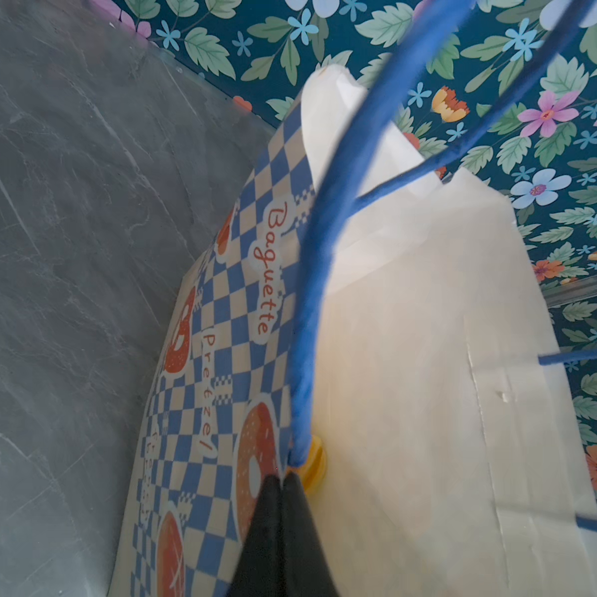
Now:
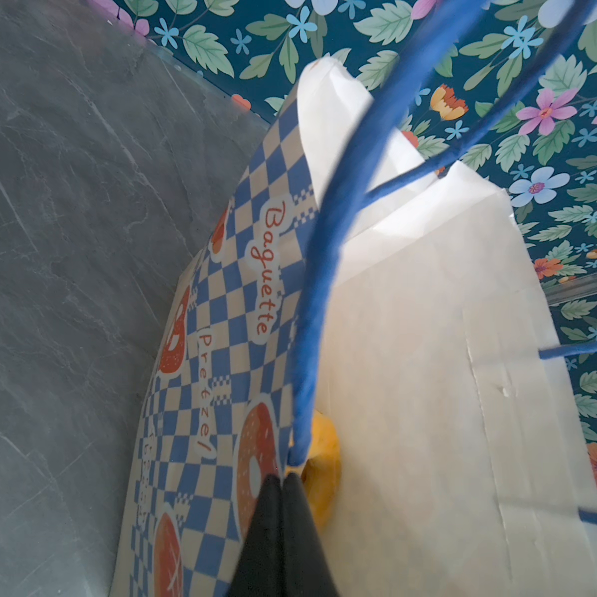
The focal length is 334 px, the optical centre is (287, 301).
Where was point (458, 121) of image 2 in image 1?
[459, 123]
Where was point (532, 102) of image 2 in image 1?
[534, 104]
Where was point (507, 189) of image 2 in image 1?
[508, 190]
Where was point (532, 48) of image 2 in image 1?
[534, 50]
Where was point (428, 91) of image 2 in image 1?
[429, 94]
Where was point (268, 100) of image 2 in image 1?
[269, 102]
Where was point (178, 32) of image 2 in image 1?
[180, 34]
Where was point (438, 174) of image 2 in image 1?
[441, 177]
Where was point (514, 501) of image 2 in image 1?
[512, 506]
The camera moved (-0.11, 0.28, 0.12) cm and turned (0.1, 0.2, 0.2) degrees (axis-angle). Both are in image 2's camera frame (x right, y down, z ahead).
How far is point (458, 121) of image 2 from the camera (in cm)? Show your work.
In image 1: (459, 123)
Lens distortion: small, but non-square pixels can throw off triangulation
Depth by eye ≈ 51.1 cm
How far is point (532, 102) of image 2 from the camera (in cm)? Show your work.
In image 1: (534, 104)
Lens distortion: small, but non-square pixels can throw off triangulation
Depth by eye ≈ 47.4 cm
